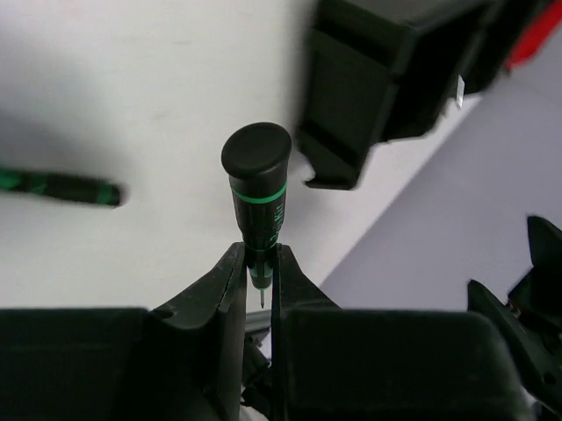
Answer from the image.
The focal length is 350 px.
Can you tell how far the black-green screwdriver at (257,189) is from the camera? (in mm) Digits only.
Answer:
91
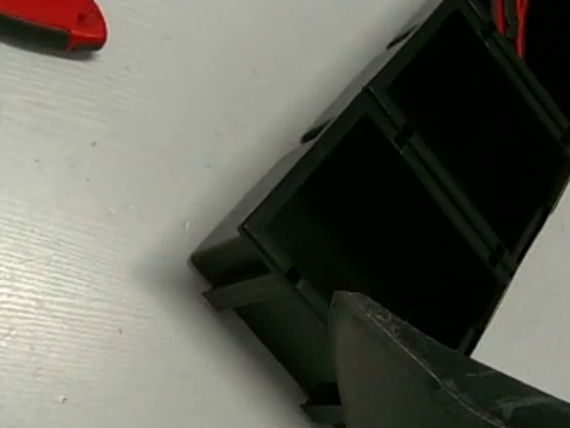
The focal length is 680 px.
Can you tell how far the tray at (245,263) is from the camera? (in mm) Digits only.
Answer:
340
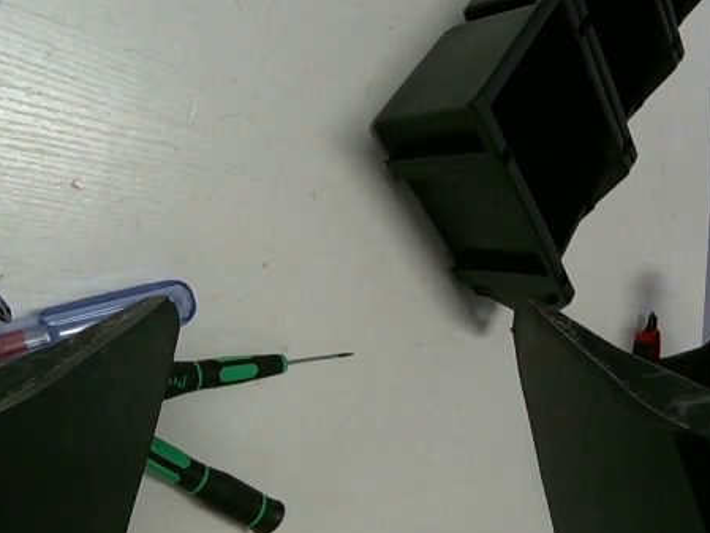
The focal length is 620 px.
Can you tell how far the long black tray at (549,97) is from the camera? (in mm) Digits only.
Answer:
390
